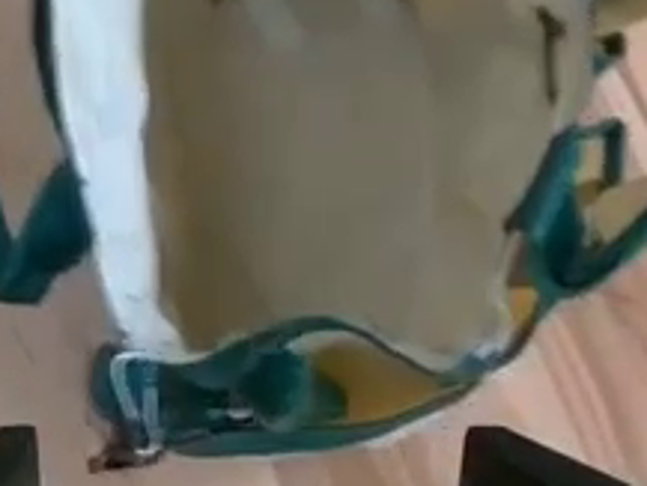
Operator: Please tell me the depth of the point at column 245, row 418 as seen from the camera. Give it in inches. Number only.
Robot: 9.1
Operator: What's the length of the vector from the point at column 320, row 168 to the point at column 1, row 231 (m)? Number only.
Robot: 0.155
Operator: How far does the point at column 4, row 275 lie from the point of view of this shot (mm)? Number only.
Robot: 237
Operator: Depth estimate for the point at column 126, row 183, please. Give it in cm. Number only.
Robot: 24.1
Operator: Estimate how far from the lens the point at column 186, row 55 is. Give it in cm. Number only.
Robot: 38.3
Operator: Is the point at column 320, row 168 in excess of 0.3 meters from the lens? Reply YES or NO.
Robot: YES
